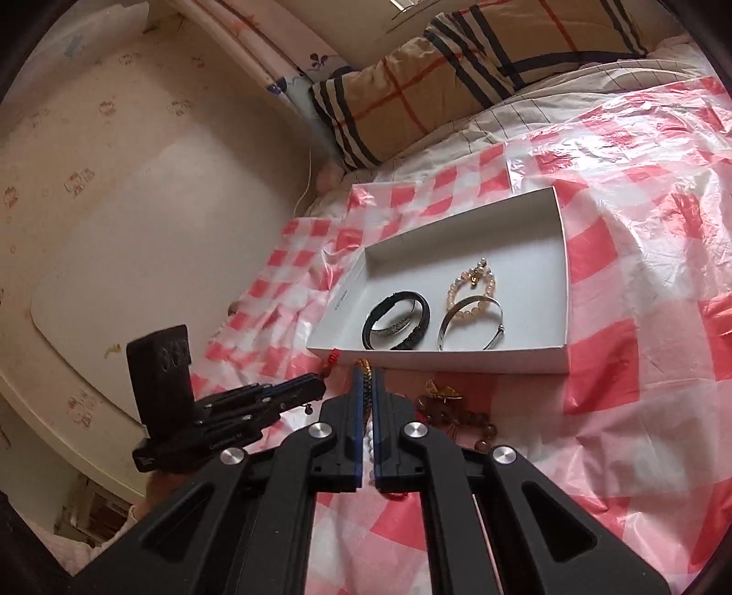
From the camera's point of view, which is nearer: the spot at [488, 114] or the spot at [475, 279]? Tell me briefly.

That's the spot at [475, 279].

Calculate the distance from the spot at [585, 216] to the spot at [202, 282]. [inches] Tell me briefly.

Best guess: 39.1 in.

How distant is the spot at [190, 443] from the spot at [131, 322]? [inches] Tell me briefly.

~31.1 in

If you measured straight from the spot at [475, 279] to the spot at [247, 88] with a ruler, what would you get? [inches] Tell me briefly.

They're about 56.7 in apart.

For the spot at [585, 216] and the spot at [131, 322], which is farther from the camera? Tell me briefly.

That's the spot at [131, 322].

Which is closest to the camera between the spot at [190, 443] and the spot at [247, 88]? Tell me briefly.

The spot at [190, 443] is closest.

